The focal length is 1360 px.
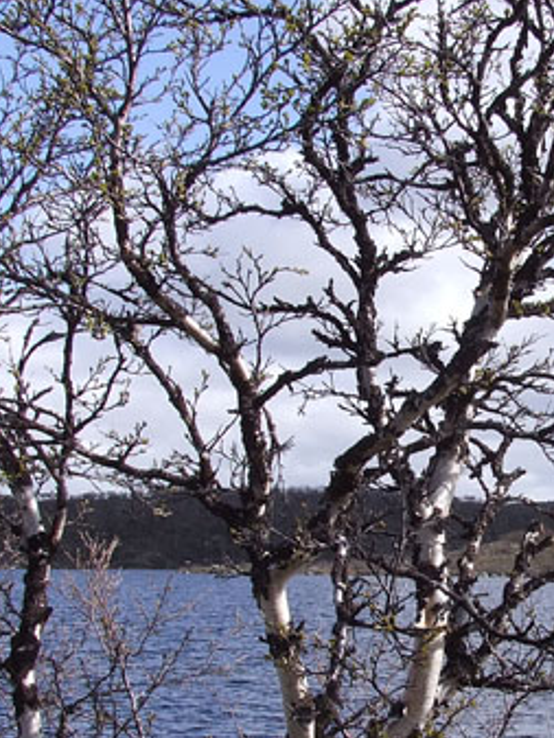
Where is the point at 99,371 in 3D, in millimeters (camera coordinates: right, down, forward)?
(-1351, 26, 10578)

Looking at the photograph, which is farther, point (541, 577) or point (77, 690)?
point (77, 690)

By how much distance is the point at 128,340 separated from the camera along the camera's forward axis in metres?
8.91

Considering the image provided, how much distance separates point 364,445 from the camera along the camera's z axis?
27.4 ft

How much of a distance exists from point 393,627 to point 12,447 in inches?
134

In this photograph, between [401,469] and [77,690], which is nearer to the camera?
[401,469]

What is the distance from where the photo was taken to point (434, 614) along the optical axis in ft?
28.7

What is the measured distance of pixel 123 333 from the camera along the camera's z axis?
29.0 feet

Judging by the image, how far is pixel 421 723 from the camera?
873 cm

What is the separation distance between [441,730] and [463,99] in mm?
3996

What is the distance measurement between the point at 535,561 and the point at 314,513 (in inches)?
97.6

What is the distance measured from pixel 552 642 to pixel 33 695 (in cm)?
399

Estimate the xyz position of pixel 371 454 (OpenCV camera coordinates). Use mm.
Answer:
(576, 523, 8253)

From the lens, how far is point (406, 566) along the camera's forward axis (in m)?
8.74

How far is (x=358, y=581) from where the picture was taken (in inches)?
358

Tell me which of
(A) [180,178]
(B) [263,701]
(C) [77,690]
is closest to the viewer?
(A) [180,178]

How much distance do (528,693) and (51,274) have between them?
4.26 metres

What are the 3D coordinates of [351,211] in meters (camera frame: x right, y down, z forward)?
(0.52, -1.08, 9.41)

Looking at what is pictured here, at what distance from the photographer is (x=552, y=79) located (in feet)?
28.0

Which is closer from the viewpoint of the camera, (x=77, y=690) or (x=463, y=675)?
(x=463, y=675)

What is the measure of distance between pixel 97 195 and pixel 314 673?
3.39 metres

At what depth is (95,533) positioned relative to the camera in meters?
21.1

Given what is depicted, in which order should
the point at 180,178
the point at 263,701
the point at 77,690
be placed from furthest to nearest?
the point at 263,701 > the point at 77,690 > the point at 180,178
